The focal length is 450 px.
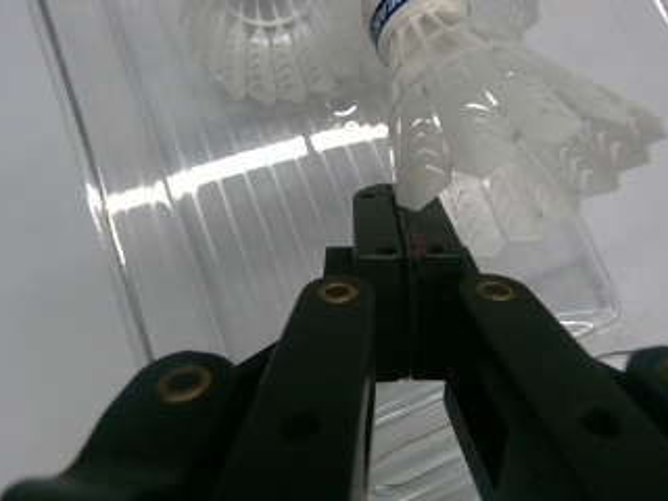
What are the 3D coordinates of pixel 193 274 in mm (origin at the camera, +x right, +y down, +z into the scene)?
(-52, 9, 173)

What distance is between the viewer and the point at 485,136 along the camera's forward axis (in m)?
0.10

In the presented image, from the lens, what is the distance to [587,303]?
0.585 ft

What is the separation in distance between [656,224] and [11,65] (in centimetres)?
27.2

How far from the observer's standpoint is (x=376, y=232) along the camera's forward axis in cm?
9.9

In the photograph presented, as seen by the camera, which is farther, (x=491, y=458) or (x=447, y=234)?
(x=447, y=234)

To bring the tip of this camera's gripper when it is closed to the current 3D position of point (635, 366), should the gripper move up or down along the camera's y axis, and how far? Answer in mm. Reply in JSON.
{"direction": "down", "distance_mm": 21}

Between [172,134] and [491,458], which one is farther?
[172,134]

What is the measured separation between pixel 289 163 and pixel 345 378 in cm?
13.3

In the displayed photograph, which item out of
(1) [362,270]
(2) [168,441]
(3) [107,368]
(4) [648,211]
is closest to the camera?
(2) [168,441]

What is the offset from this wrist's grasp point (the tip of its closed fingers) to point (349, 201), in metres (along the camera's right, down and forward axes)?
(-0.006, -0.015, 0.074)

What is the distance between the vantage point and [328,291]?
8.3cm

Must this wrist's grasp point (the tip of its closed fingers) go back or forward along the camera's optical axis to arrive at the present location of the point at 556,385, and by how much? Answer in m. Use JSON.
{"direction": "back", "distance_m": 0.050}

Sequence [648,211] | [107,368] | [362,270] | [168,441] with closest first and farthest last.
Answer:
[168,441] < [362,270] < [107,368] < [648,211]

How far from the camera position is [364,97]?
7.45 inches

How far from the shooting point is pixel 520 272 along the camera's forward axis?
7.05 inches

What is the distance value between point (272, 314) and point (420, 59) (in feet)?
0.34

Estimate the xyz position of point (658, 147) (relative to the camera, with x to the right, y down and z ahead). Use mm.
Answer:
(147, -47, 193)

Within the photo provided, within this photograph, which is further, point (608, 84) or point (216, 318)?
point (608, 84)

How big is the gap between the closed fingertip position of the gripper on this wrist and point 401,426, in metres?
0.09

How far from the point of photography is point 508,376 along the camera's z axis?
0.06 meters

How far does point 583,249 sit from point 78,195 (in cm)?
20.1

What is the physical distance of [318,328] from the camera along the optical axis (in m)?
0.07

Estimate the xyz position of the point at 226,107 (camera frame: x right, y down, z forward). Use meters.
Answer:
(-0.043, -0.057, 0.185)

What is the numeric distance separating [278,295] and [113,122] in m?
0.09

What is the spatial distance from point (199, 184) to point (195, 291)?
41 mm

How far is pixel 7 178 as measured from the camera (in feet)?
0.58
